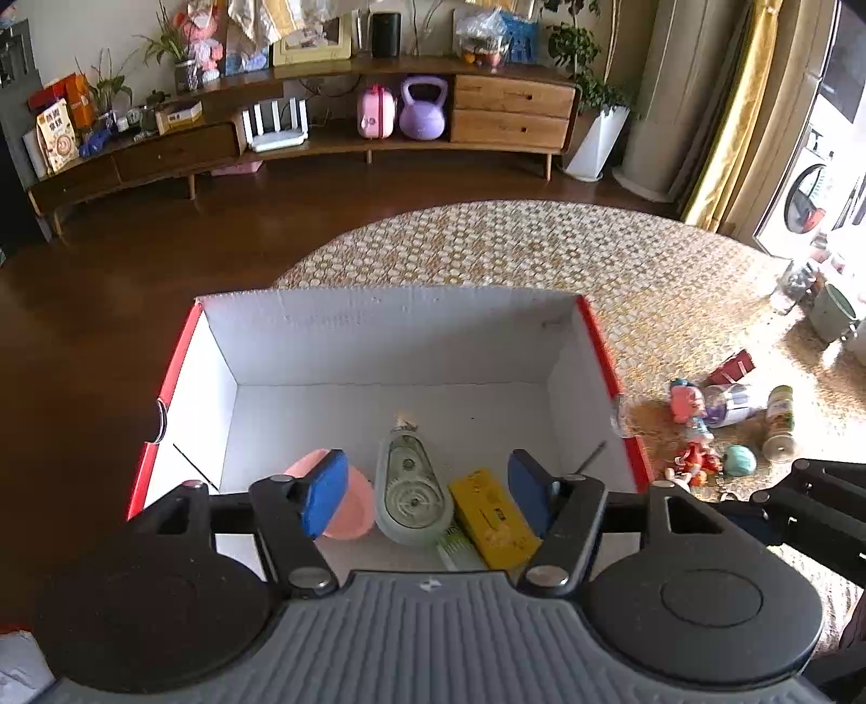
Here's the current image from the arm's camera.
The width of the pale green correction-tape dispenser at column 412, row 488 is 4.1 centimeters.
The depth of the yellow box at column 496, row 520 is 24.6 centimeters.
Of the red packet at column 734, row 369 and the wooden sideboard at column 512, row 110, the more remote from the camera is the wooden sideboard.
The depth of the teal ball at column 739, row 461 is 28.8 centimeters.
